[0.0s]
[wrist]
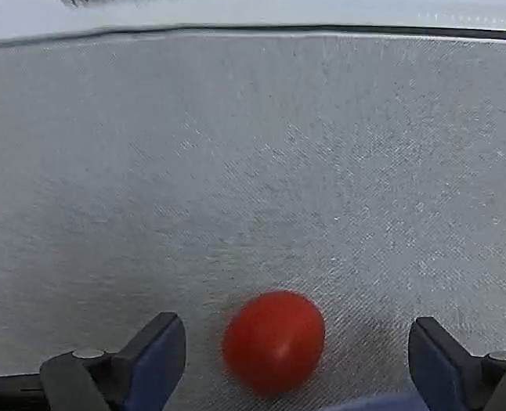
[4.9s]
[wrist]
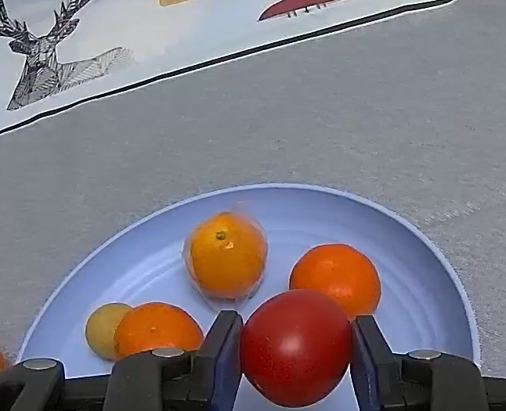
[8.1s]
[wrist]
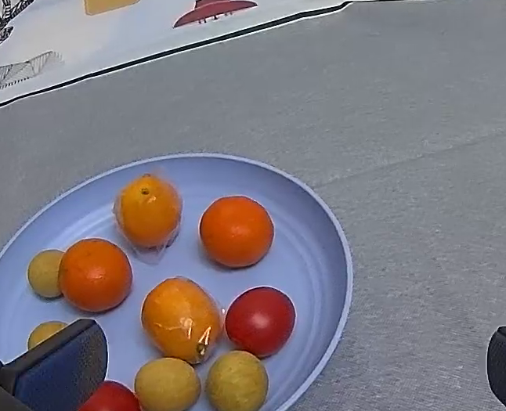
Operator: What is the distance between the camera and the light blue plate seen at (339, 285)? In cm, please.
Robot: 26.1 centimetres
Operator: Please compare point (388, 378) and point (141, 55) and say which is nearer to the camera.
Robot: point (388, 378)
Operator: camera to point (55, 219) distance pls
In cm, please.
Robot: 33.7 centimetres
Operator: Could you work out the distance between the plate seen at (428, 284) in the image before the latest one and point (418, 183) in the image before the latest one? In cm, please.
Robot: 8.2 centimetres
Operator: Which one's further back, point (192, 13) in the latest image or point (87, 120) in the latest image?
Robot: point (192, 13) in the latest image
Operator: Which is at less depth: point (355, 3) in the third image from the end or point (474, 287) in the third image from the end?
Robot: point (474, 287) in the third image from the end
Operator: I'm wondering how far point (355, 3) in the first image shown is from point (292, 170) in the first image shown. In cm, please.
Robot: 10.4 centimetres
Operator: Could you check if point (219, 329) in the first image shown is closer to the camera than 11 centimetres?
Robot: no
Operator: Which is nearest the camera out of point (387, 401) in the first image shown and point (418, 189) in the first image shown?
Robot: point (387, 401) in the first image shown
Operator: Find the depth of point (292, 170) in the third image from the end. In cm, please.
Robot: 22.4 centimetres
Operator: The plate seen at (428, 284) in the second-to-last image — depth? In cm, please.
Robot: 22.6 centimetres
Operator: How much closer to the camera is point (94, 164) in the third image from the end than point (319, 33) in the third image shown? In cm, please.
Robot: 23.3 centimetres
